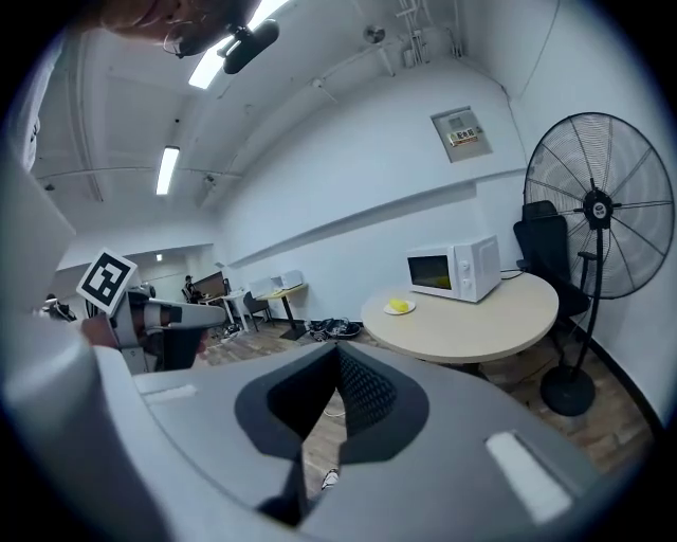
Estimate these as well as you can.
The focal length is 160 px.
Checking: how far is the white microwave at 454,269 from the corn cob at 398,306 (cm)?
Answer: ~29 cm
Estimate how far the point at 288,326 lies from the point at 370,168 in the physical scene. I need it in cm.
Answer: Around 277 cm.
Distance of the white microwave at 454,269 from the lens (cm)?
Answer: 58 cm, roughly.
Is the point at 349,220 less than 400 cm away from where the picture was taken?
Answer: yes
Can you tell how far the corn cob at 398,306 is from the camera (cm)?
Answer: About 70 cm.
